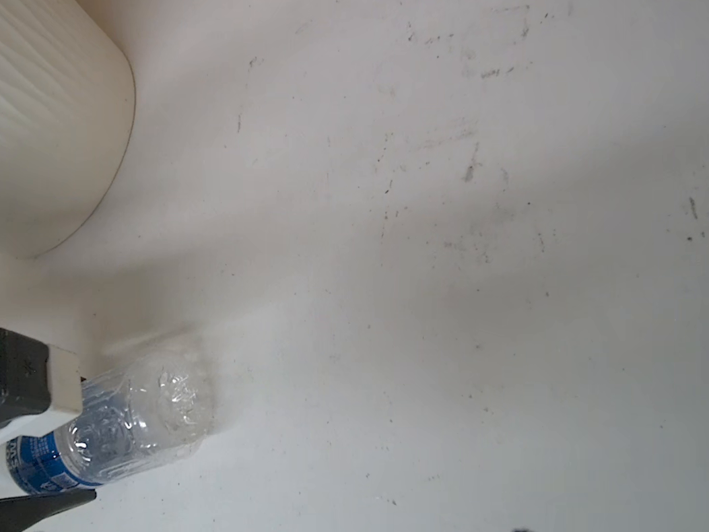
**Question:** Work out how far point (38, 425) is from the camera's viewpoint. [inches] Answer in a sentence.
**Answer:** I'd say 7in.

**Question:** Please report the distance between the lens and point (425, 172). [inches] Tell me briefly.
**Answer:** Roughly 11in from the viewpoint.

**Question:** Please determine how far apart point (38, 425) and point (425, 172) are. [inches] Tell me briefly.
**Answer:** Approximately 9in.

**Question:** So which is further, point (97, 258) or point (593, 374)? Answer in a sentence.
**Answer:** It's point (97, 258).

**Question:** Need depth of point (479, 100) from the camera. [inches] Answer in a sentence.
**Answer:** The depth is 11in.

